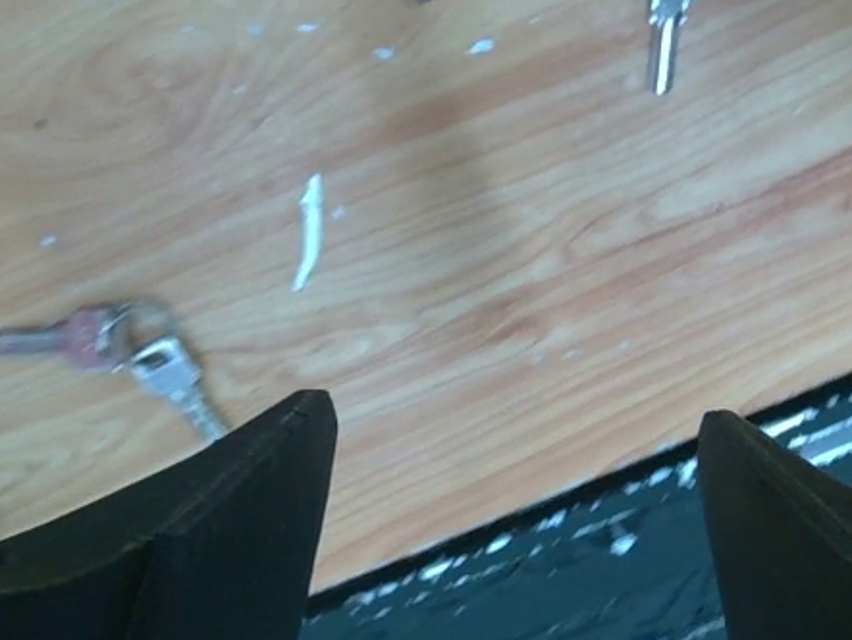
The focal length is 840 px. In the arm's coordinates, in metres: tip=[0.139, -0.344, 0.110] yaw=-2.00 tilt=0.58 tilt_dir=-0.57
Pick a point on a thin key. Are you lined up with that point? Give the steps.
Thin key: pixel (85, 336)
Spot straight below the gripper: (486, 281)
Gap right in the picture: about -0.116 m
Gap up in the picture: about -0.016 m
Picture right, in the arm's axes = (cos(yaw), sin(yaw)) = (cos(-2.00), sin(-2.00)) = (-0.416, -0.909)
Picture up, in the arm's axes = (-sin(yaw), cos(yaw)) = (0.909, -0.416)
Move = gap right * picture right + gap up * picture up = -0.116 * (-0.416, -0.909) + (-0.016) * (0.909, -0.416) = (0.034, 0.112) m
New position = tip + move = (0.139, -0.344) + (0.034, 0.112) = (0.173, -0.232) m
Length of the move = sqrt(0.034^2 + 0.112^2) = 0.117 m
Lined up (within 0.02 m)? 0.117 >= 0.02, so no
